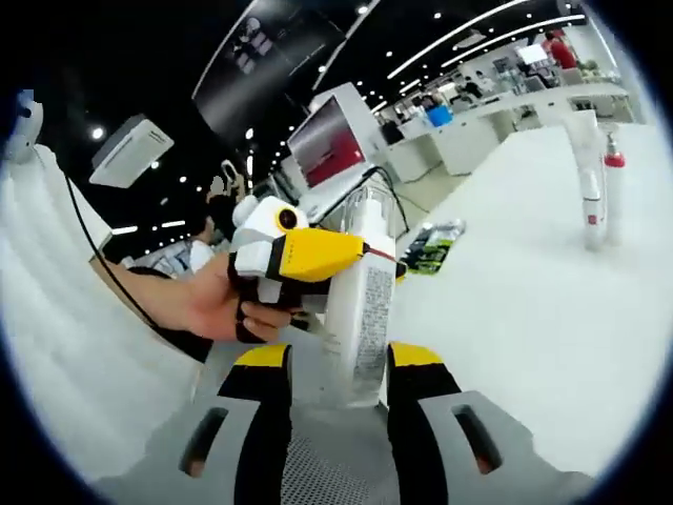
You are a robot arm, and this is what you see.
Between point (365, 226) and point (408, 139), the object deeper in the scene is point (408, 139).
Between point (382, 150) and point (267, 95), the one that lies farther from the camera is point (382, 150).
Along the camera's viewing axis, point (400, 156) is 3.36 meters out.
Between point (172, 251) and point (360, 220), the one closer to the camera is point (360, 220).
